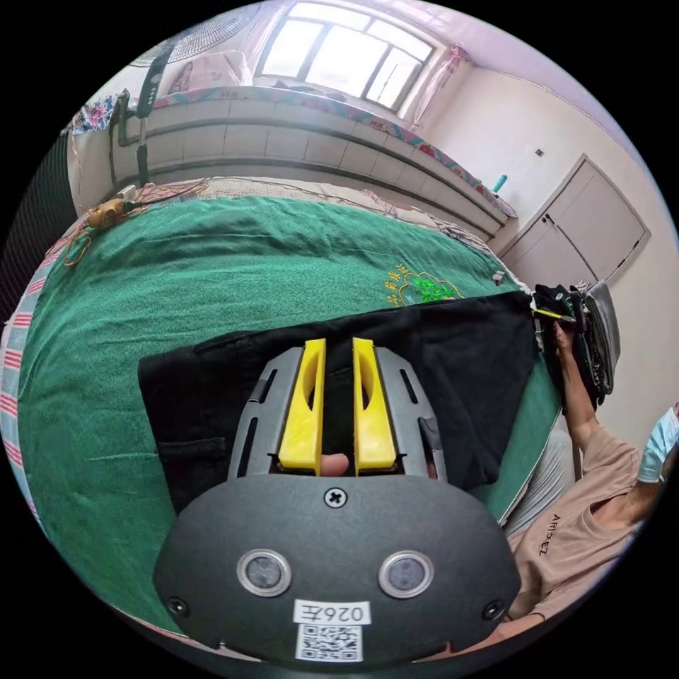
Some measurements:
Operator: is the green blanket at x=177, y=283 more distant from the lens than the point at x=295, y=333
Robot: yes
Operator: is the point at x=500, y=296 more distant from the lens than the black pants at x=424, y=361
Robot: yes
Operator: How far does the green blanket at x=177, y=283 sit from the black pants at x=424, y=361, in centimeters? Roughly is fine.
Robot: Around 39 cm, point to point.
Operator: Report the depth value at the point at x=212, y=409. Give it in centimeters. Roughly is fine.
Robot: Estimated at 13 cm.
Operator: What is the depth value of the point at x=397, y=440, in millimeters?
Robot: That's 67 mm.
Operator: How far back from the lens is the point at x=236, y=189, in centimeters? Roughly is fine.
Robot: Depth: 37 cm.
